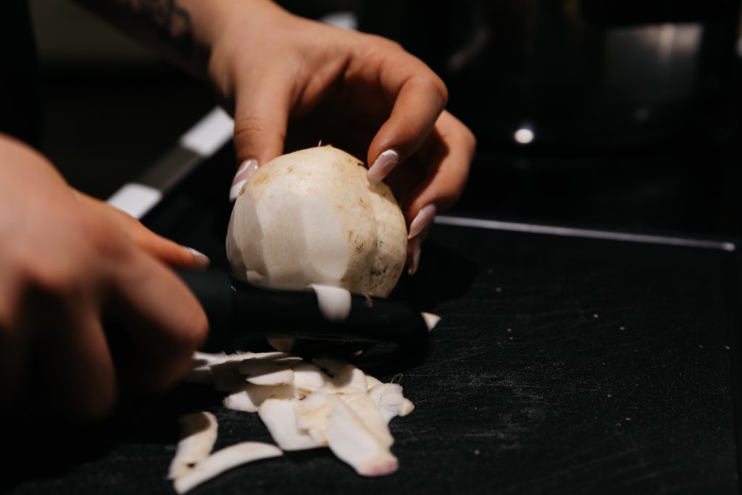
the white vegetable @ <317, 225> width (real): 0.090 metres.
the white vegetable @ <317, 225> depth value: 0.630 metres.
